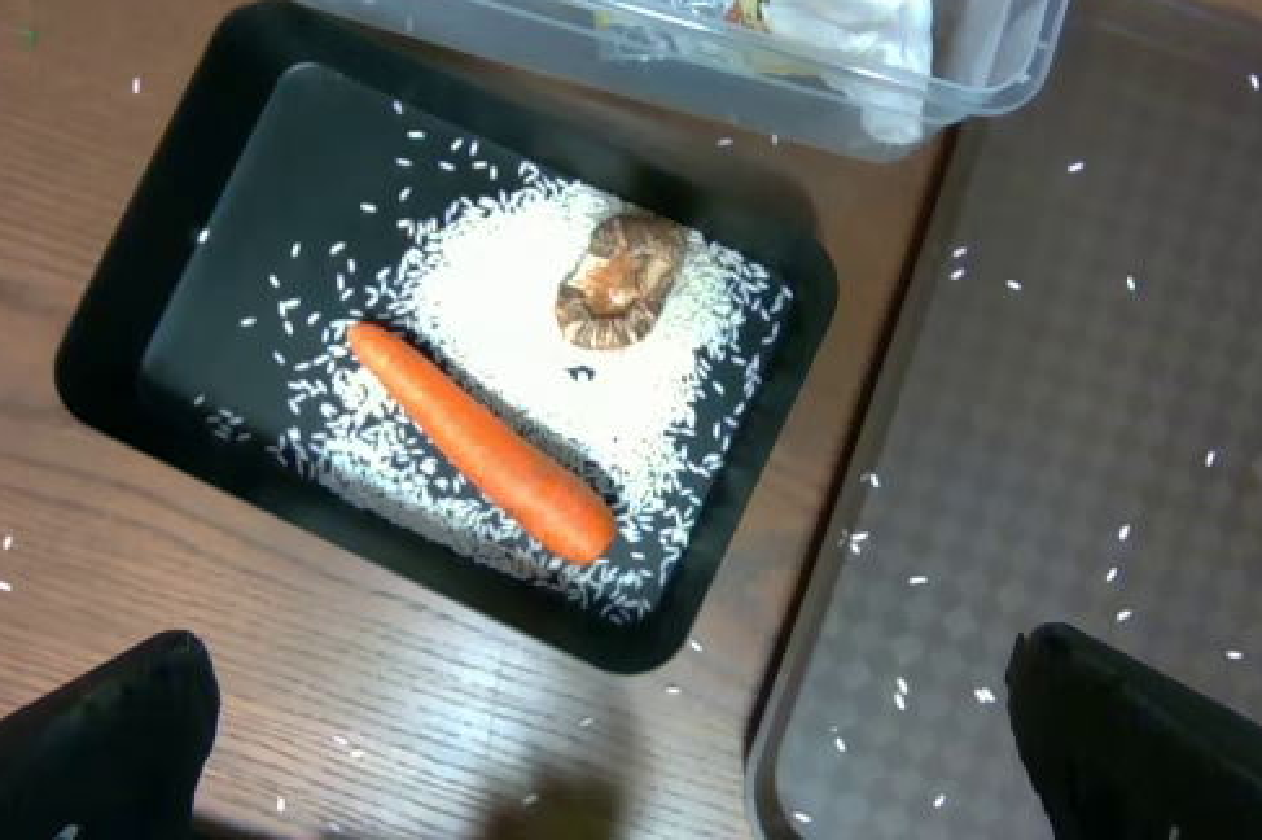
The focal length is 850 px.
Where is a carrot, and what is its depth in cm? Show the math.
Location: (519, 478)
Edge pixels: (350, 331), (604, 548)
Span in pixels = sqrt((604 - 350)^2 + (548 - 331)^2) = 334 px
Actual span ≈ 13.8 cm
Distance from the camera = focal length * actual span / span in pixels = 850 * 13.8 / 334 = 35.1 cm
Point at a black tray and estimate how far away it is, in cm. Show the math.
Location: (278, 37)
Edge pixels: (141, 183), (761, 467)
Span in pixels = sqrt((761 - 141)^2 + (467 - 183)^2) = 682 px
Actual span ≈ 28.4 cm
Distance from the camera = focal length * actual span / span in pixels = 850 * 28.4 / 682 = 35.4 cm
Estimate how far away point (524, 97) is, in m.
0.373
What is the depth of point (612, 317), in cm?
35.1
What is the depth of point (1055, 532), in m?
0.358
